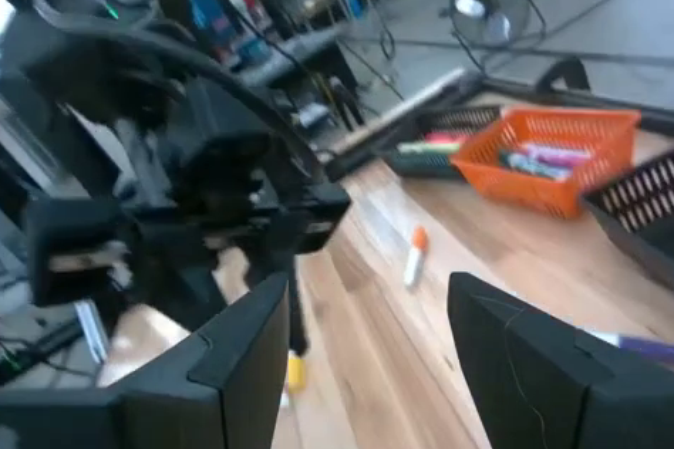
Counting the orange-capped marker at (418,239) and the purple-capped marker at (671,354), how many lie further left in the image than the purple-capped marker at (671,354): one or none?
one
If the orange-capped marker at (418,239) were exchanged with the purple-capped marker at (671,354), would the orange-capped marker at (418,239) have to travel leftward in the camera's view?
no
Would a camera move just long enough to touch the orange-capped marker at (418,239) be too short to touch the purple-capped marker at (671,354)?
no
